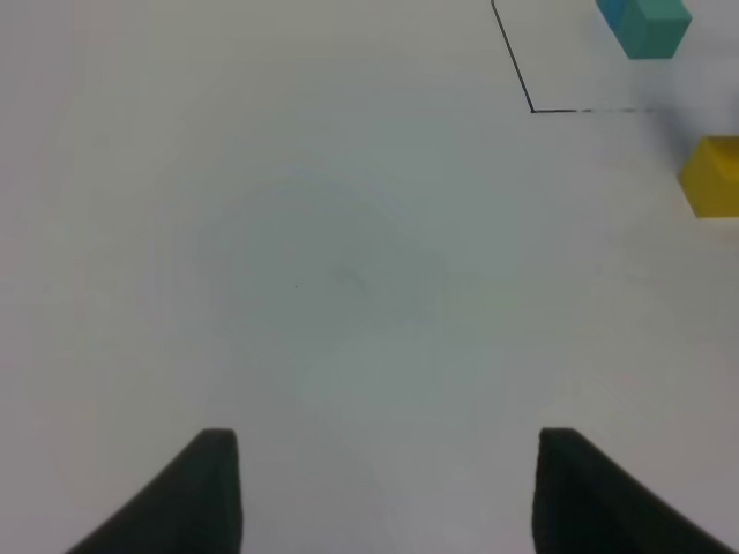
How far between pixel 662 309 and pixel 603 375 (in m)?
0.067

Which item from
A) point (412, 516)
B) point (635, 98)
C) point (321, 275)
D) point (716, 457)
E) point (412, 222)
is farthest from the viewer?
point (635, 98)

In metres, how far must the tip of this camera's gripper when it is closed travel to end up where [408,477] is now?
0.242

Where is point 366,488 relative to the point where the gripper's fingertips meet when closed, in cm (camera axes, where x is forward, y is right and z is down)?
(22.7, -0.8, 7.3)

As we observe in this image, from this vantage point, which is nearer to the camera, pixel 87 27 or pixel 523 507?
pixel 523 507

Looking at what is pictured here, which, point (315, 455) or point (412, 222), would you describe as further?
point (412, 222)

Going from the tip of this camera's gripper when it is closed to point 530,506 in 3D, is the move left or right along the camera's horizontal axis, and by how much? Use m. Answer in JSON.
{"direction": "right", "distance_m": 0.073}

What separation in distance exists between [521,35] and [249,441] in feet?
1.396

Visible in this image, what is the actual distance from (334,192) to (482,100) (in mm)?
154

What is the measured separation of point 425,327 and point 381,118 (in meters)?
0.190

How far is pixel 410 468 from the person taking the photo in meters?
0.359

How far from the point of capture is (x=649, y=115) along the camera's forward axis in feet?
1.798

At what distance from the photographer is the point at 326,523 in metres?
0.339

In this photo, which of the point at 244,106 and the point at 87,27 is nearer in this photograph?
the point at 244,106

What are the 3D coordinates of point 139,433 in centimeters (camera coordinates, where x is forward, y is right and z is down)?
(36.1, -12.1, 7.8)

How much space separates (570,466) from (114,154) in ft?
1.478

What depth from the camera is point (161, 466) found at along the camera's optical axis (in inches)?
13.82

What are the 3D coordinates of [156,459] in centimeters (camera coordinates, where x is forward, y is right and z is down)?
(35.3, -11.0, 8.9)

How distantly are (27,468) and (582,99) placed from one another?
1.503ft

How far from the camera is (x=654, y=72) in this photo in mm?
583

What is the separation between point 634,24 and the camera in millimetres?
584

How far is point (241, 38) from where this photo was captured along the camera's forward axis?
577mm

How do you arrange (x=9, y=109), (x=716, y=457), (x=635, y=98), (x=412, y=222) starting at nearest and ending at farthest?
(x=716, y=457) → (x=412, y=222) → (x=9, y=109) → (x=635, y=98)

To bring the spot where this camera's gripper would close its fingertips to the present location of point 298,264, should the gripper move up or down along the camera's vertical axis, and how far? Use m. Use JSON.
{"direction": "up", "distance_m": 0.040}

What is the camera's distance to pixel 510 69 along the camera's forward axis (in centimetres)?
57.4

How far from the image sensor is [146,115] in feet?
1.681

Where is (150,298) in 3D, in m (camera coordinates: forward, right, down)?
(0.414, -0.132, 0.010)
